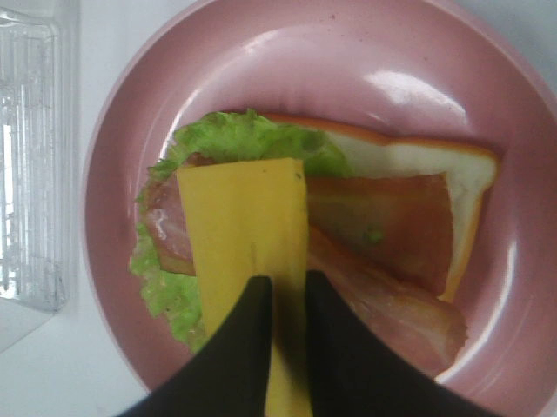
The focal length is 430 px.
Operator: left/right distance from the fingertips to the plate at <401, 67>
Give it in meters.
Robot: Right by 0.05 meters.
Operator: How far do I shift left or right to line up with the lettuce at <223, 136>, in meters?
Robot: Left by 0.02 meters.
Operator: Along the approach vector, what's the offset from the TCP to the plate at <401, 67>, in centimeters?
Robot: ~7 centimeters.
